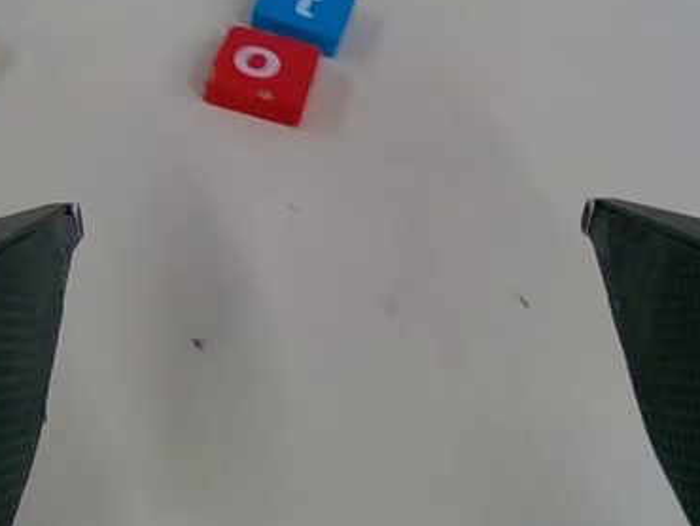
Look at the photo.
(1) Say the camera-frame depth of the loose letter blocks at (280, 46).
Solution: Maybe 0.235 meters.
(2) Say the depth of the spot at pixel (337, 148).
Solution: Maybe 0.235 meters.
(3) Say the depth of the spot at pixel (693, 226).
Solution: Maybe 0.088 meters.
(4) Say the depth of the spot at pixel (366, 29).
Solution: Maybe 0.273 meters.
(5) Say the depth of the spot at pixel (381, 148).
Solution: Maybe 0.238 meters.
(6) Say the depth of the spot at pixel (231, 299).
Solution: Maybe 0.194 meters.
